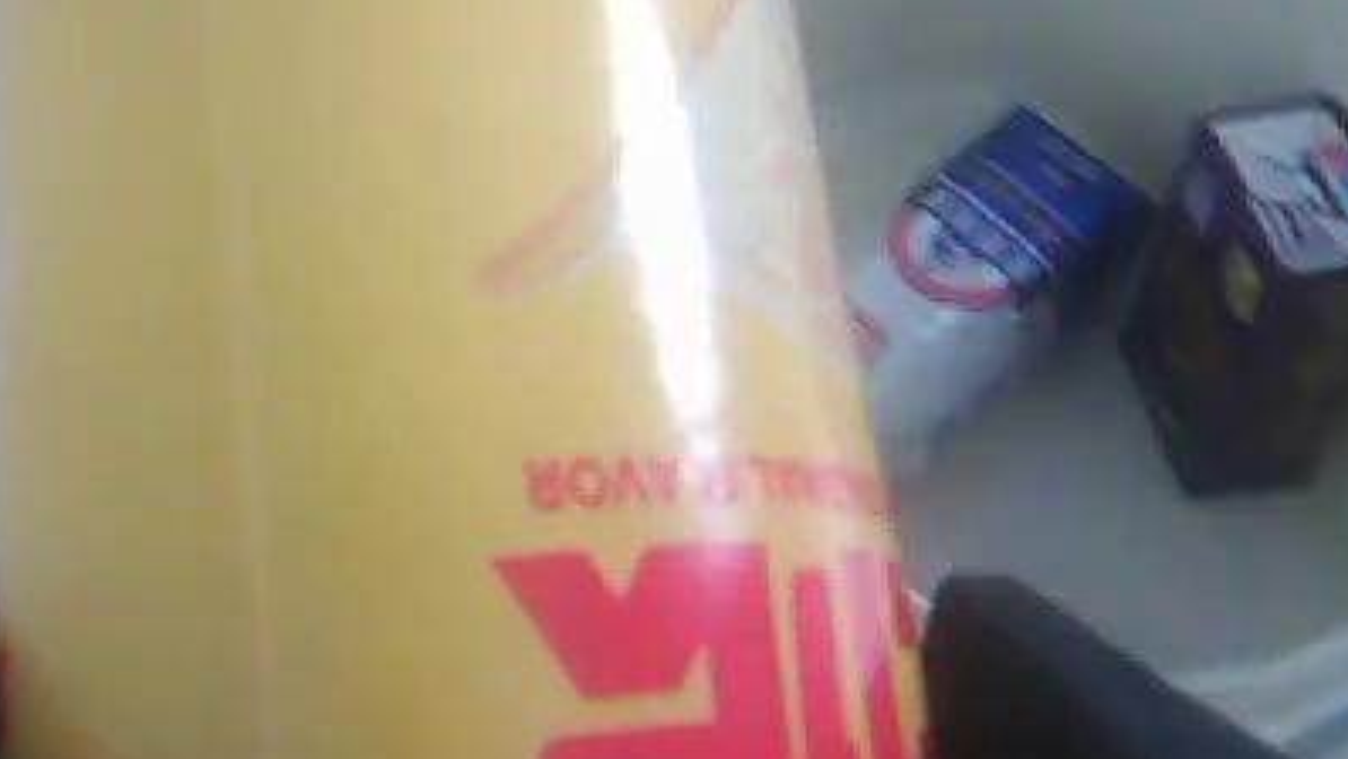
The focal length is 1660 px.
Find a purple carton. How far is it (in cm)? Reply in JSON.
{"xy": [1285, 255], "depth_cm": 35.6}
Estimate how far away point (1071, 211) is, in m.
0.418
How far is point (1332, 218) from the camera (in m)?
0.362
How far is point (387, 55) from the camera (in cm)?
9.3
